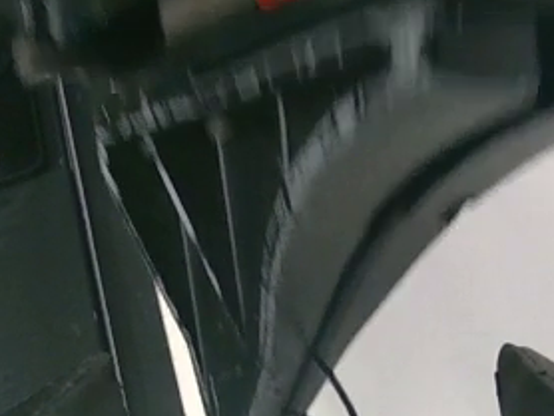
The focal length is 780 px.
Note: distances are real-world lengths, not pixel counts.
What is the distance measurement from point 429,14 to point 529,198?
35.6 centimetres

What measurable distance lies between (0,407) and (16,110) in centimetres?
18.7

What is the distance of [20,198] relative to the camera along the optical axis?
49.1 centimetres

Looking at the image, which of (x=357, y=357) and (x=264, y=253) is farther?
(x=357, y=357)

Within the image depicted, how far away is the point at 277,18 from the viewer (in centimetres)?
10.7

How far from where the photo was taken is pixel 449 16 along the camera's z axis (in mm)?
94

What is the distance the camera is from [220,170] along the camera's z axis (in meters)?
0.154

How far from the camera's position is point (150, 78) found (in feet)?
0.472

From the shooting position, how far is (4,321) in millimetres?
461

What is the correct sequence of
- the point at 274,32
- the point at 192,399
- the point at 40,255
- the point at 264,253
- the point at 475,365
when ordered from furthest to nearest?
the point at 40,255 > the point at 192,399 > the point at 475,365 > the point at 264,253 > the point at 274,32

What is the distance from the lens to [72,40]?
5.73 inches

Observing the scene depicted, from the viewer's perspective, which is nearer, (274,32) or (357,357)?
(274,32)

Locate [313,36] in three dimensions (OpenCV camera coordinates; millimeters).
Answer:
(5, -23, 105)

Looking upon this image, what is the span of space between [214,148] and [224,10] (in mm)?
42

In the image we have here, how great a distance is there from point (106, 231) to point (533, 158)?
0.371 metres

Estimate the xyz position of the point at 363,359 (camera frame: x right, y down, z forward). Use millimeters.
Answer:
(47, 82, 413)

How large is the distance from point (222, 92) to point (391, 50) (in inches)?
1.54

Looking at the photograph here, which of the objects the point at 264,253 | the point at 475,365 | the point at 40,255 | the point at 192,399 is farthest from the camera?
the point at 40,255

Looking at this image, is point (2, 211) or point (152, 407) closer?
point (152, 407)

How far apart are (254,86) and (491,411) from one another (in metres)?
0.314

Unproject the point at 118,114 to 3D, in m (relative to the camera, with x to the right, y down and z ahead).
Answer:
(-0.031, -0.018, 0.158)

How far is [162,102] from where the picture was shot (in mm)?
145

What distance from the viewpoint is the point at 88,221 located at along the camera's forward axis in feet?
1.571
